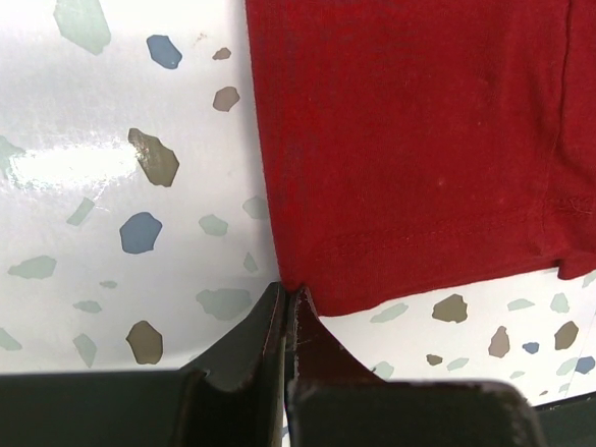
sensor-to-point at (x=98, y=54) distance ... 109mm
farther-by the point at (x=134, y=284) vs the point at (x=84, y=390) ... 105mm
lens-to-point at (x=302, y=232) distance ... 138mm
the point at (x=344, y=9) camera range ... 114mm
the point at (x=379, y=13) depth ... 116mm
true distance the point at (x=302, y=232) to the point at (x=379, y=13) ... 72mm
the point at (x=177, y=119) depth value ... 120mm
